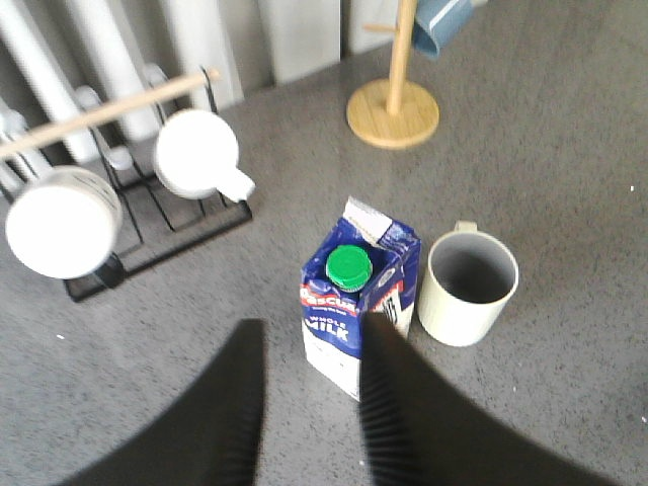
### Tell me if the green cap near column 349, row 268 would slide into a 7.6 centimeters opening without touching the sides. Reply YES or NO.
YES

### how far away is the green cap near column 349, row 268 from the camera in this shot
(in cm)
35.7 centimeters

